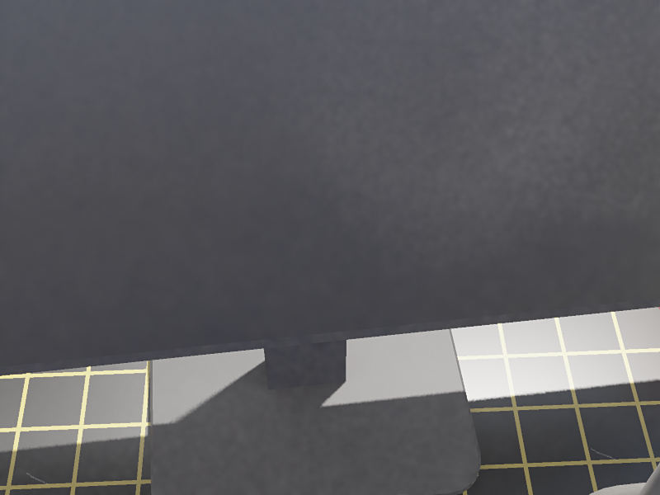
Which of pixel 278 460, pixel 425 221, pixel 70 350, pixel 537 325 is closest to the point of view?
pixel 425 221

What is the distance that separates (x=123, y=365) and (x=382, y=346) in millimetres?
189

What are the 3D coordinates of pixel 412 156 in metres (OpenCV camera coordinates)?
(0.043, -0.047, 0.505)

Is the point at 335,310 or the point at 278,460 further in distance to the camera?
the point at 278,460

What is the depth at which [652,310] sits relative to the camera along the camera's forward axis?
2.427 feet

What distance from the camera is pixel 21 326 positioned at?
0.58m

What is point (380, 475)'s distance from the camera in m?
0.65

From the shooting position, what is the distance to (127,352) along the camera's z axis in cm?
61.3

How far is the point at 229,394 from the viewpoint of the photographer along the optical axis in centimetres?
68.6

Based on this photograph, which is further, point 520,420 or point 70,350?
point 520,420

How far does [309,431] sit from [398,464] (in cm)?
6.4

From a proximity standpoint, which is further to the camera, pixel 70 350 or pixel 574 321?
pixel 574 321

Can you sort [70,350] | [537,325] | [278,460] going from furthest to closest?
[537,325] → [278,460] → [70,350]

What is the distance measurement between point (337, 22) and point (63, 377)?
0.39m

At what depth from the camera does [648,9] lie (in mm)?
448

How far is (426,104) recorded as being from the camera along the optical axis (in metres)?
0.48

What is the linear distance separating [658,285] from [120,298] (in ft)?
1.10

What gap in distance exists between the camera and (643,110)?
499mm

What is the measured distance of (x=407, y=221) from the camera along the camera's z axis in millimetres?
546

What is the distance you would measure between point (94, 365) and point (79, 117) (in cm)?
21.4

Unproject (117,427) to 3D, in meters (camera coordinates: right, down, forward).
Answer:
(-0.148, 0.125, 0.681)

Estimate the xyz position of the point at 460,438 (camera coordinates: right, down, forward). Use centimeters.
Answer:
(8.8, 12.9, 66.3)

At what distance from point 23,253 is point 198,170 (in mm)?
112
